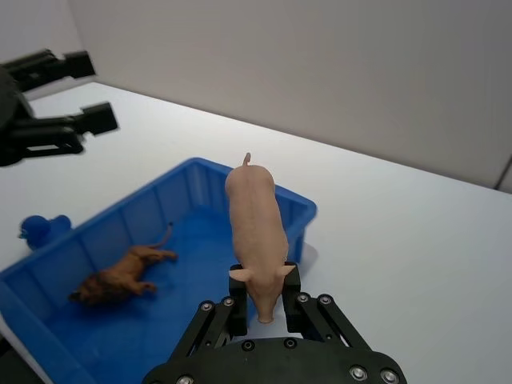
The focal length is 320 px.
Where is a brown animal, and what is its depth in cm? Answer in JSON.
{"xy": [113, 284], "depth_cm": 29.4}
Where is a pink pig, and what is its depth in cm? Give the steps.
Position in the image: (260, 242)
Opposite edges: (234, 244), (283, 232)
Span in the image = sqrt((283 - 234)^2 + (244 - 232)^2) = 50 px
Real span: about 2.7 cm
Distance = focal length * real span / span in the image = 320 * 2.7 / 50 = 17.3 cm
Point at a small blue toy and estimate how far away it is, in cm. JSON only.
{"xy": [40, 231], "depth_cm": 35.2}
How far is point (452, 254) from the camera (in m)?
0.353
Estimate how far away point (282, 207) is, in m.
0.344
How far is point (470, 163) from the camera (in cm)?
45.5
